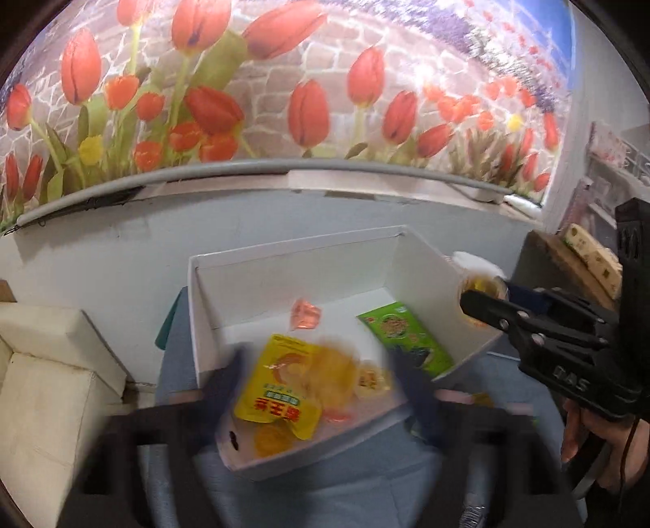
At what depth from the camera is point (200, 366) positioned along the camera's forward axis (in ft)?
0.51

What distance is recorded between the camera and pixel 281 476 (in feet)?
0.61

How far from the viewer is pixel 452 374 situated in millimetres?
183

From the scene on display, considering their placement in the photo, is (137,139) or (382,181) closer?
(137,139)

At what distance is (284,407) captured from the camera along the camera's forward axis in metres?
0.23

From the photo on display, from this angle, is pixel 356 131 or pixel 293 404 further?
pixel 356 131

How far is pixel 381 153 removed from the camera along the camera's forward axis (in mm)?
355

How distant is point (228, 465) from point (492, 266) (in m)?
0.39

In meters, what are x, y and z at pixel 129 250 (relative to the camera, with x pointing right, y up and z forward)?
(-0.364, 0.058, 0.372)

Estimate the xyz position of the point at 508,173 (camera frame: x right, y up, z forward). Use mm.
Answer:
(460, 263, 439)

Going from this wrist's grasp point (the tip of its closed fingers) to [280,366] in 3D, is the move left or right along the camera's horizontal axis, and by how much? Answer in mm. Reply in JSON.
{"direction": "left", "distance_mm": 46}

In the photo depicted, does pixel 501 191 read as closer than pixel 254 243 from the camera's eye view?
No

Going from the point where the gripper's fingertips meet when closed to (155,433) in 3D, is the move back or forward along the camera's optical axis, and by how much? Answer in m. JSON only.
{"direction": "back", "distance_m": 0.075}

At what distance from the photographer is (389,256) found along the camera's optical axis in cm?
36.5

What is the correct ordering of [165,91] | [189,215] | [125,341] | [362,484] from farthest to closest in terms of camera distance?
[125,341]
[189,215]
[165,91]
[362,484]

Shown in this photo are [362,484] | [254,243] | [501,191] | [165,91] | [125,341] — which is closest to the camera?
[362,484]

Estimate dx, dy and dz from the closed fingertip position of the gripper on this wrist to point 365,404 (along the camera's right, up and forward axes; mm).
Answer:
(49, -101, 118)

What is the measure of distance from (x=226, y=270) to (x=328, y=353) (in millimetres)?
151

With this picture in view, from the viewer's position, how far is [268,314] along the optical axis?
0.33 m

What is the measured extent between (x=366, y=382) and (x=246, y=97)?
0.39 metres

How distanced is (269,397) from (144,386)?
81.3 centimetres

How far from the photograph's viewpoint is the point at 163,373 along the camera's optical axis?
0.816 feet

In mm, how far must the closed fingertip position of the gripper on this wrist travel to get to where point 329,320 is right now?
216

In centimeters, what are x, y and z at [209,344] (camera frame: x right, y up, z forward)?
(-11.2, -6.4, 22.9)

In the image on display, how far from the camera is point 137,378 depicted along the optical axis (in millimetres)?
668

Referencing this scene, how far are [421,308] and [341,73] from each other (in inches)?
13.93

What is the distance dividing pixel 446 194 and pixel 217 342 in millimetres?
536
